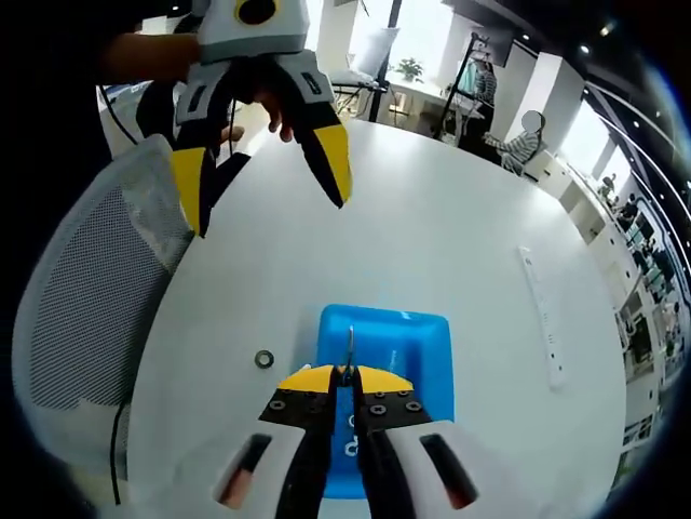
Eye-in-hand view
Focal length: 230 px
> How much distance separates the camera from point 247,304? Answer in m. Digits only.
0.237
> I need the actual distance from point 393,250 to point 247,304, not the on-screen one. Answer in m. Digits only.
0.205
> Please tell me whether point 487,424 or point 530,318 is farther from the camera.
point 530,318
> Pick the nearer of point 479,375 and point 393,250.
point 479,375
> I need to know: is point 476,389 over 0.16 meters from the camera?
Yes
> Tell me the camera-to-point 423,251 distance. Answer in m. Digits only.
0.326
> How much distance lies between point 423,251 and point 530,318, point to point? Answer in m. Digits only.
0.227
